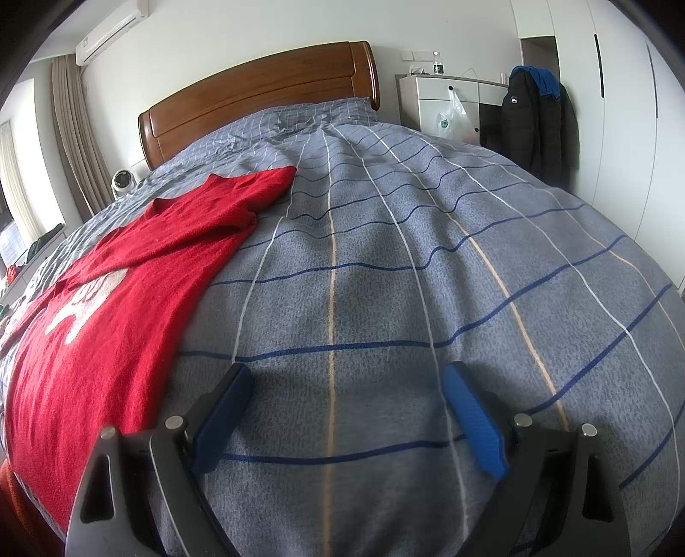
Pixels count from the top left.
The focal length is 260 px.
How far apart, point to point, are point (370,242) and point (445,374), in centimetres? 10.5 cm
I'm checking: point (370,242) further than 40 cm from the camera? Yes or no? no
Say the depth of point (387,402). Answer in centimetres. 9.2 cm
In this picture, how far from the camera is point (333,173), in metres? 0.310 m
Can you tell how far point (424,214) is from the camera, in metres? 0.190 m
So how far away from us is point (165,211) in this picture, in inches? 14.2 in
